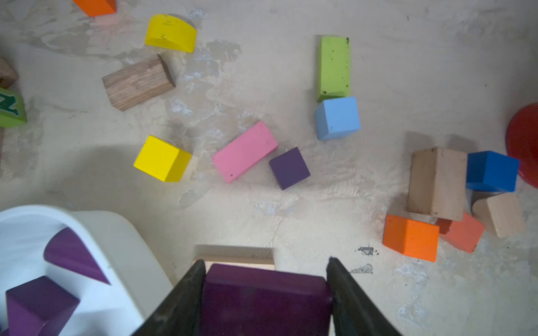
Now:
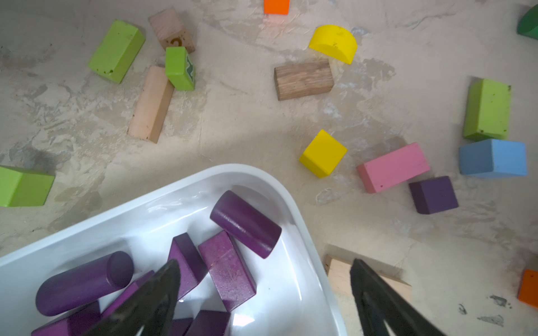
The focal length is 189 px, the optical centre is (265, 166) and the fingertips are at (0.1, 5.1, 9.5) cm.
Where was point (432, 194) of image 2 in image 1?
[283, 169]
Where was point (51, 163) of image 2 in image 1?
out of view
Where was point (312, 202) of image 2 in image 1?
[174, 208]
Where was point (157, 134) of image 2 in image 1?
out of view
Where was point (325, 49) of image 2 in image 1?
[159, 43]
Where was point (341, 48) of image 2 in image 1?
[170, 38]
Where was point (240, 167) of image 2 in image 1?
[20, 209]
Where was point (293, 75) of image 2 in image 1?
[122, 81]
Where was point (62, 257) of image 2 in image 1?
out of view
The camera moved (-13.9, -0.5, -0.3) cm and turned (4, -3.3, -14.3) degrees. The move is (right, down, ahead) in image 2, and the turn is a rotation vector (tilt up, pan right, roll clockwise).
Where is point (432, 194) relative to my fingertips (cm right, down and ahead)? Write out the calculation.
Match in image 1: (283, 169)
Lens distortion: small
Without the rotation = (283, 169) rotated by (-4, 3.3, 14.3) degrees = (291, 188)
Disparity in x = 291 - 432 = -141 px
Pixels from centre = 291 - 265 = 26 px
Depth = (focal length * move right - pixels from centre * move ahead) / disparity = (189 * (-13.9) - 26 * (-0.3)) / (-141) = (-2627.1 - (-7.8)) / (-141) = -2619.3 / (-141) = 18.6 cm
Right of the camera ≈ 16.4 cm
Down from the camera ≈ 2.6 cm
Offset = (right, down, depth) - fingertips = (16.4, 2.6, 18.6) - (0.1, 5.1, 9.5) = (16.3, -2.5, 9.1) cm
Between the fingers? no
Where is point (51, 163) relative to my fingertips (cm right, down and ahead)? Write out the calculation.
Match in image 1: out of view, so can't triangulate
Depth by eye ≈ 20.4 cm
Right of the camera = (x - centre x) * depth / focal length = (51 - 265) * 20.4 / 189 = -23.1 cm
Down from the camera = (y - centre y) * depth / focal length = (163 - 166) * 20.4 / 189 = -0.3 cm
Offset = (right, down, depth) - fingertips = (-23.1, -0.3, 20.4) - (0.1, 5.1, 9.5) = (-23.2, -5.4, 10.9) cm
Between the fingers? no
